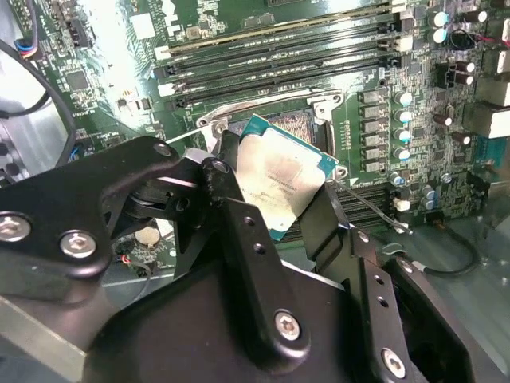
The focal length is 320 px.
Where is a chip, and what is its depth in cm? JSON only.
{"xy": [76, 80], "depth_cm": 20.9}
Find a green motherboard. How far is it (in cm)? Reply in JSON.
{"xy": [372, 80], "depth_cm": 21.5}
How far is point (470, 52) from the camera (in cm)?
20.6
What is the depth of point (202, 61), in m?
0.20
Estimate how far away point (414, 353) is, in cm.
9.6
